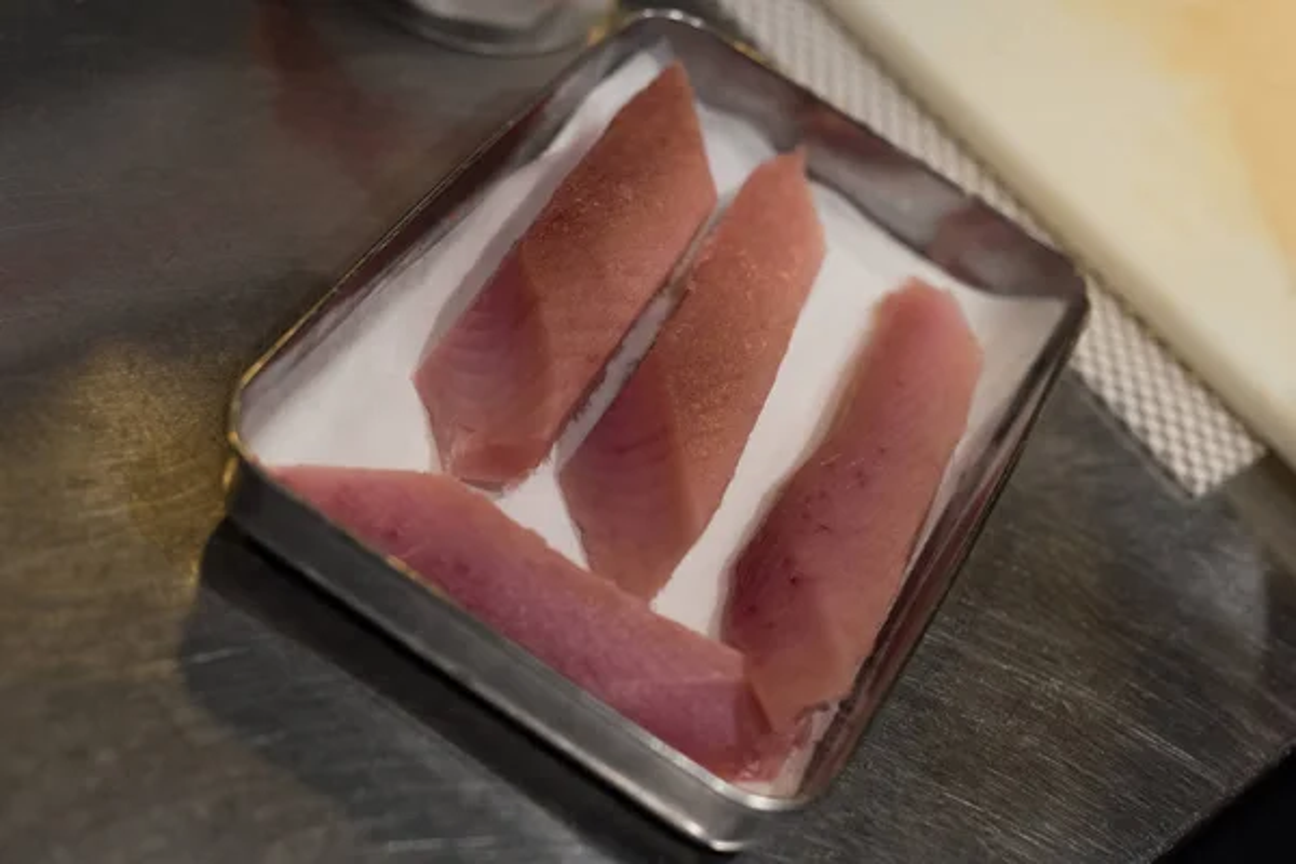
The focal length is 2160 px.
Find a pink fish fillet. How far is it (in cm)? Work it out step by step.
Position in the image: (556, 610)
Edges: (288, 467), (785, 752)
Span in the image = sqrt((785 - 288)^2 + (752 - 467)^2) = 573 px
Actual span: about 18.2 cm
Distance = focal length * actual span / span in the image = 2160 * 18.2 / 573 = 68.6 cm
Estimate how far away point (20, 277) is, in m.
0.736
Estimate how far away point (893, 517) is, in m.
0.750
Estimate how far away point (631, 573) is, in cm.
72.6
